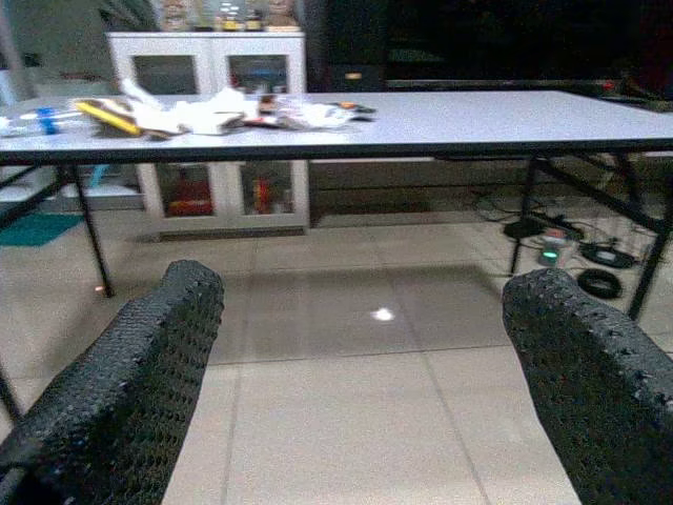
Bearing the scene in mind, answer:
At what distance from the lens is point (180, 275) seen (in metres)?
0.084

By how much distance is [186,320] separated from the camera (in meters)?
0.081

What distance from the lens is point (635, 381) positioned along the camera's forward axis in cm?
6.2

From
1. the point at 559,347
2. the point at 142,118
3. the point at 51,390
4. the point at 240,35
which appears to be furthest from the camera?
the point at 240,35

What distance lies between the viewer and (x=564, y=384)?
7.9 cm

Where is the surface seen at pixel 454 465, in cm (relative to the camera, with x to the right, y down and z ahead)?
(27.1, 49.8, 97.0)

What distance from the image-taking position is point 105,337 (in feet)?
0.217

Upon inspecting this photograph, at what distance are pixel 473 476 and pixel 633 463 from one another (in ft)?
3.403

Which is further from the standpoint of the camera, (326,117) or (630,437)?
(326,117)

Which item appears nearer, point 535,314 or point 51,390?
point 51,390

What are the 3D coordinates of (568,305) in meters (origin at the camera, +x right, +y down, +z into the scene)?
(0.043, 0.011, 0.080)

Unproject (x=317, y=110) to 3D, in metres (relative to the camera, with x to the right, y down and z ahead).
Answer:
(-0.038, -0.275, 0.864)

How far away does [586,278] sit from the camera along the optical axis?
161.7cm

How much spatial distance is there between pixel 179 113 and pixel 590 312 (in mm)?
908

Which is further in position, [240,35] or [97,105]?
[240,35]

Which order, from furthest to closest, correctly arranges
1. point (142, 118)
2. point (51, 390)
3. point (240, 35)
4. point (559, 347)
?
1. point (240, 35)
2. point (142, 118)
3. point (559, 347)
4. point (51, 390)

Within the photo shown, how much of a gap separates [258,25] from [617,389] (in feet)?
6.655

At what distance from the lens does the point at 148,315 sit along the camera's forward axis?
2.82 inches

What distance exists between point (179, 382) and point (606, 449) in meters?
0.073

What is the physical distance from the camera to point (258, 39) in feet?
5.263

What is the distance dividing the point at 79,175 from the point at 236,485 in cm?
102.7

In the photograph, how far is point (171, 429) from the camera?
2.91 inches

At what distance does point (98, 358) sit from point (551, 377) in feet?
0.263
